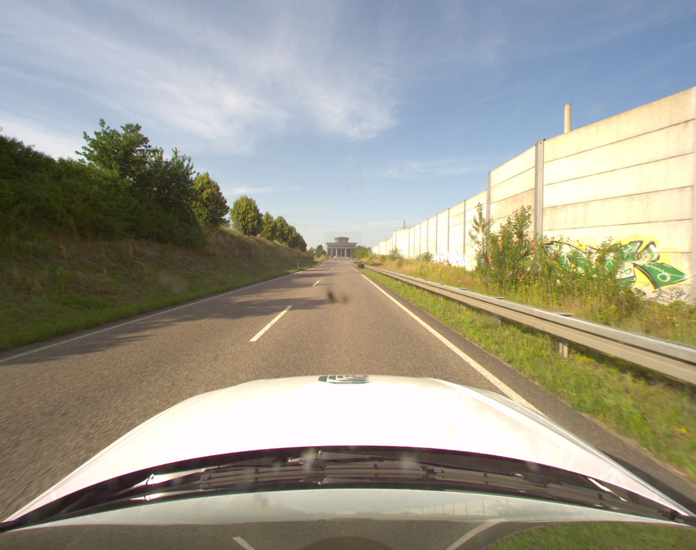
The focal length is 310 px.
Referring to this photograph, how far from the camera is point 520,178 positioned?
51.4ft

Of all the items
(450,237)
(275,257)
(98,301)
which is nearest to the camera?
(98,301)

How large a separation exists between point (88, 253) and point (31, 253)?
8.76ft

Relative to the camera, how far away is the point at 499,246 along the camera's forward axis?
11.7m

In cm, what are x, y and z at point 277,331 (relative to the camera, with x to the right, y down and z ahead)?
(-149, 117, 649)

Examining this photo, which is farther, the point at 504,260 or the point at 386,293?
the point at 386,293

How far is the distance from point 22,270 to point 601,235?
2009cm

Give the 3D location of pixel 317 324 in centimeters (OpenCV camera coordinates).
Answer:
(-73, 112, 718)

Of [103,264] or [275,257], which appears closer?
[103,264]

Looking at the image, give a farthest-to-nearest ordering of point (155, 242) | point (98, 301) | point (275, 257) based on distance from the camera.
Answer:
1. point (275, 257)
2. point (155, 242)
3. point (98, 301)

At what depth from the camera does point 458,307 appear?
29.5 ft

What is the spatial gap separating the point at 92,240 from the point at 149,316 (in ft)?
33.5

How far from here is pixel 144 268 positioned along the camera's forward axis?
1553 cm

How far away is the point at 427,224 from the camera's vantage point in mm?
44400

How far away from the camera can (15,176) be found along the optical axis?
1241cm

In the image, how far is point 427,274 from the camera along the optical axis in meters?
21.1

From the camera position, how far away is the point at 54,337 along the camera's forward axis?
19.9 ft

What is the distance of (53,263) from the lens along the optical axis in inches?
446

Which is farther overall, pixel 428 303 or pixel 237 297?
pixel 237 297

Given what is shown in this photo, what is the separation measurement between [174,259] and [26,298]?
1099 centimetres

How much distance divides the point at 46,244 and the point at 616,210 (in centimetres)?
2134

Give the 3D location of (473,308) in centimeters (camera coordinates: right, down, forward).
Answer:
(340, 88, 854)

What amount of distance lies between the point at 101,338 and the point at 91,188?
1234cm
